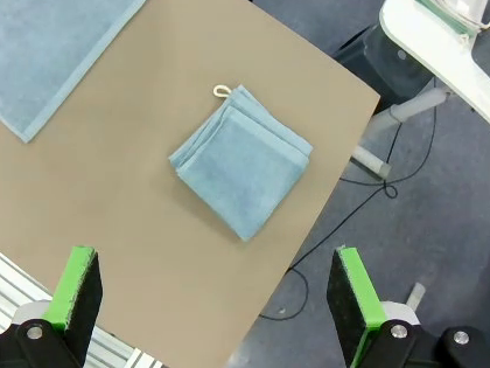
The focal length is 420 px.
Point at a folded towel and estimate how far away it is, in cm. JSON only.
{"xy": [240, 158], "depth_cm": 66.3}
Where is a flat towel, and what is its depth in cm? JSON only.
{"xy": [25, 20], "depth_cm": 66.8}
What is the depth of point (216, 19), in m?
0.727
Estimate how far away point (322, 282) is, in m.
1.562
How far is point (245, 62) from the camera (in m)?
0.719
